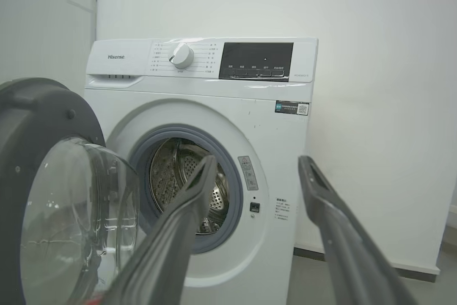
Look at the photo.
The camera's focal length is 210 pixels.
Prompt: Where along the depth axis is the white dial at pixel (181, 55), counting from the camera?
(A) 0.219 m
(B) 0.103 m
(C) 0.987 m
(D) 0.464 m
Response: D

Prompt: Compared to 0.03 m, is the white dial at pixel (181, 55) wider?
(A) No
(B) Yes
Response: B

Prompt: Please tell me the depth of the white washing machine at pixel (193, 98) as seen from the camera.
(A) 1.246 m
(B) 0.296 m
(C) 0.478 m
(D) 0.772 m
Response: C

